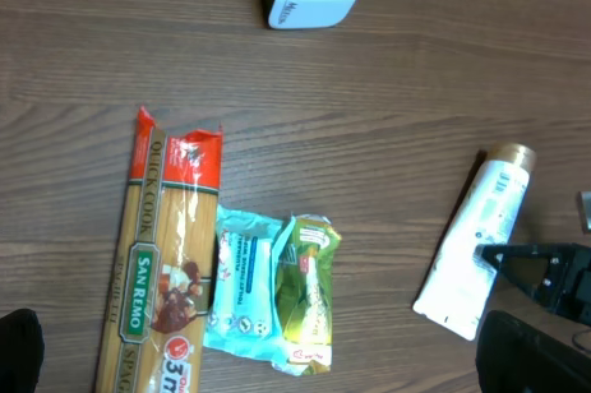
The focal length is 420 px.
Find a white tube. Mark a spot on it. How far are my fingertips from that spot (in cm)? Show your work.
Where the fingertips would meet: at (249, 334), depth ≈ 9.5 cm
White tube: at (453, 295), depth ≈ 43.6 cm
Forward = object depth − fingertip depth = 43.6 − 9.5 = 34.1 cm
Right of the fingertips ≈ 21.3 cm
Down from the fingertips ≈ 8.1 cm
Total distance = √(forward² + right² + down²) = √(34.1² + 21.3² + 8.1²) = 41.0 cm
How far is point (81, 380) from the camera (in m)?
0.35
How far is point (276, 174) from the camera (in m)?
0.42
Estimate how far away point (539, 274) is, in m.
0.40
